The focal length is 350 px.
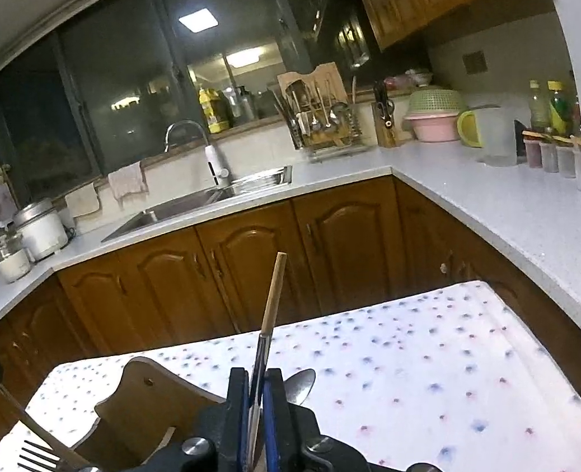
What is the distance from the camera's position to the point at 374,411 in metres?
0.30

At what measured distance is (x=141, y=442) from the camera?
190mm

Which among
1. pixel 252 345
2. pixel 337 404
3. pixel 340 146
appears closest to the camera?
pixel 337 404

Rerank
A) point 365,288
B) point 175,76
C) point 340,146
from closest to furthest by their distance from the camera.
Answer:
point 365,288 < point 340,146 < point 175,76

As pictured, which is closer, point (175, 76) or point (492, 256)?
point (492, 256)

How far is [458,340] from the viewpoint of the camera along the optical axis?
358 millimetres

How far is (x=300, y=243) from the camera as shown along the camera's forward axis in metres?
1.19

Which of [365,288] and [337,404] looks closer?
[337,404]

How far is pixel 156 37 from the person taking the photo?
155.9cm

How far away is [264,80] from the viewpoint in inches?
64.36

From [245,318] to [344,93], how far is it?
3.346ft

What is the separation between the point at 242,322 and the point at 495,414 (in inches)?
44.47

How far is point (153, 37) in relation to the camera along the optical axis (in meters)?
1.56

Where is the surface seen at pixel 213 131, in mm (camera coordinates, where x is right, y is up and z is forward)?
(-348, 501, 1547)

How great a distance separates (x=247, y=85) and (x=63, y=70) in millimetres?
1133

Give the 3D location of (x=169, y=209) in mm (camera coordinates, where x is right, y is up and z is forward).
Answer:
(-546, 132, 1503)

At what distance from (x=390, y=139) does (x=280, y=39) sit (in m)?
0.77

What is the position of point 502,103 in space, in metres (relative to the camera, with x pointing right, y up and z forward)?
(0.810, 0.528, 1.061)

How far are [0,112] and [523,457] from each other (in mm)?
2727

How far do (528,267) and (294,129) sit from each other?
1.15 meters

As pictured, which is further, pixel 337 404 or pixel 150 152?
pixel 150 152

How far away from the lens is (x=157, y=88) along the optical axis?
164.8 cm

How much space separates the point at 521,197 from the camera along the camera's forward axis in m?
0.58
